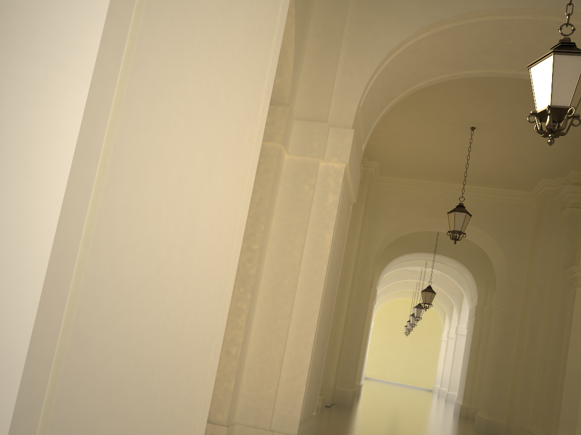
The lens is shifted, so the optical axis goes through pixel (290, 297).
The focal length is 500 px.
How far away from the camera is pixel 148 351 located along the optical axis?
1792 millimetres

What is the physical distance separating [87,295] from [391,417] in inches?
499

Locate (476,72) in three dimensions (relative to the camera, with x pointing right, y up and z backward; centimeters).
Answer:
(260, 314, -695)

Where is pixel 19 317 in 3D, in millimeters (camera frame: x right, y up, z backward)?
(-659, -51, -1207)

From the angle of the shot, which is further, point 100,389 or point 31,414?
point 100,389

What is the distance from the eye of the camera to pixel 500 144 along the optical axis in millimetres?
11018

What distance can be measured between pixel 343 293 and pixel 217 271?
11.0m

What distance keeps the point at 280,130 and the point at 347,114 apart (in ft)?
3.01

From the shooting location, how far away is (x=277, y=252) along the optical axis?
18.7ft

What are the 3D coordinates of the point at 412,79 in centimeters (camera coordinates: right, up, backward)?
(168, 299, -682)

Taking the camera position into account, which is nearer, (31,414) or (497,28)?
(31,414)

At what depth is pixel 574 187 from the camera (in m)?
11.5

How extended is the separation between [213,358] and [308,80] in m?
4.53

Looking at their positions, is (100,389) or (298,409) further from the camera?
(298,409)

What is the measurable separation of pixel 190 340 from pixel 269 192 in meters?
3.62

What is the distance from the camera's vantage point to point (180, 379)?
2108 mm

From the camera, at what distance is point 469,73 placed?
6.98 m

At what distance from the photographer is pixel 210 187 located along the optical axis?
2.10 metres

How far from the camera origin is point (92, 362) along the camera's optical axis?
1461mm

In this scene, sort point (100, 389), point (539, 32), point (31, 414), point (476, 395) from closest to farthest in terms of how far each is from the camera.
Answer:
point (31, 414) → point (100, 389) → point (539, 32) → point (476, 395)

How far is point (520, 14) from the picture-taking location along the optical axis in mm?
5785

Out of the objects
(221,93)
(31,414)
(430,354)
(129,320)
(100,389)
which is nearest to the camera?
(31,414)

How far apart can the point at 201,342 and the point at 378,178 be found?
504 inches
